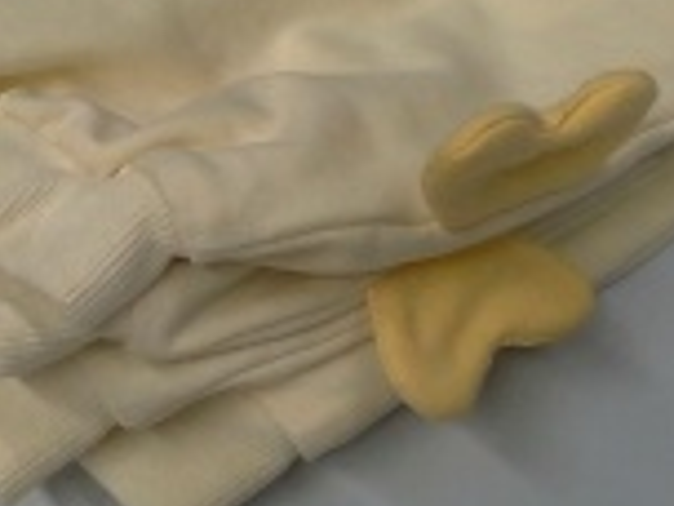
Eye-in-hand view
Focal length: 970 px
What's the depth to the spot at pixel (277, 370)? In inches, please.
About 7.5 inches.
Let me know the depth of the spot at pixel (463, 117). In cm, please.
About 19.5 centimeters.
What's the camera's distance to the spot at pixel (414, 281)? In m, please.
About 0.191 meters.
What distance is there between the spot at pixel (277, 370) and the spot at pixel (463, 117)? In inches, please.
About 2.4 inches.
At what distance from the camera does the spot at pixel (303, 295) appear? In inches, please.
About 7.4 inches.
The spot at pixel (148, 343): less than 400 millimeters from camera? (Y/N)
Y.
